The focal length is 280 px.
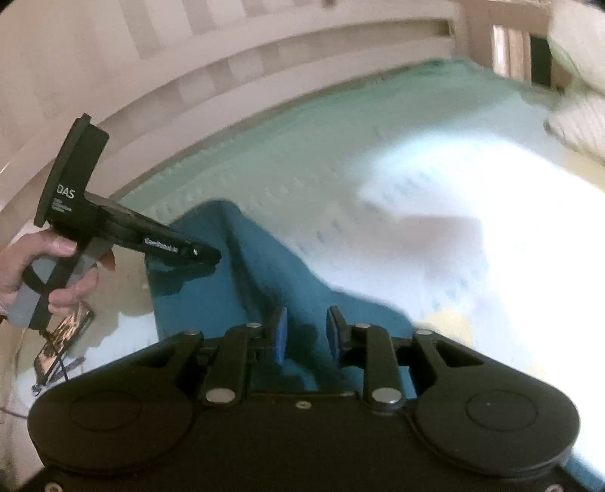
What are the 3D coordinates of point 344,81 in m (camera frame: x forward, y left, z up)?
(0.627, -0.093, 0.457)

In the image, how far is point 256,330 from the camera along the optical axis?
0.10m

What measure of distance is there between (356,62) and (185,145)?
0.47m

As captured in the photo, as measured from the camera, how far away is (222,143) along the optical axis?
2.015 feet

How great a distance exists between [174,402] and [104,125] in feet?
2.10

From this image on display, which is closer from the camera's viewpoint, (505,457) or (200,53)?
(505,457)

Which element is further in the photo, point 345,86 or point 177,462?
point 345,86

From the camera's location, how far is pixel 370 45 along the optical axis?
0.57 meters

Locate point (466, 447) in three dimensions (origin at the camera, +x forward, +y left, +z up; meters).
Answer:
(0.037, -0.029, -0.035)

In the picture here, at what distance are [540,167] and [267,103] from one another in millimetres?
587

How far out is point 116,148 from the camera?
481 mm

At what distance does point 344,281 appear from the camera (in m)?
0.29

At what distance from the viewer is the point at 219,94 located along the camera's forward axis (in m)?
0.53

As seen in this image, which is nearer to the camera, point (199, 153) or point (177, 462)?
point (177, 462)

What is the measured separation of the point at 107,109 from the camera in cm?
41.3

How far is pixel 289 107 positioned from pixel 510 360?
0.69 meters

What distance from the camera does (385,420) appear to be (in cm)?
4.9
